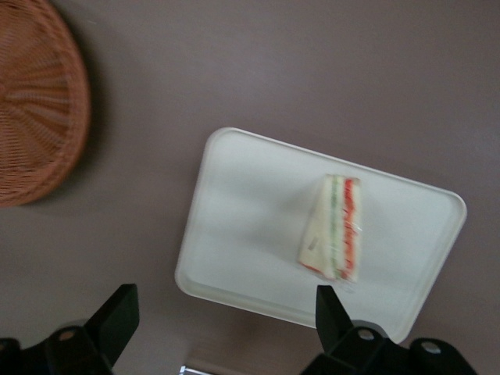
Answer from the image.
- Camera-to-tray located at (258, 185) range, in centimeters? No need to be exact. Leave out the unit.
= 43
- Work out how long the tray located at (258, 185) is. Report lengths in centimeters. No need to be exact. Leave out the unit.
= 38
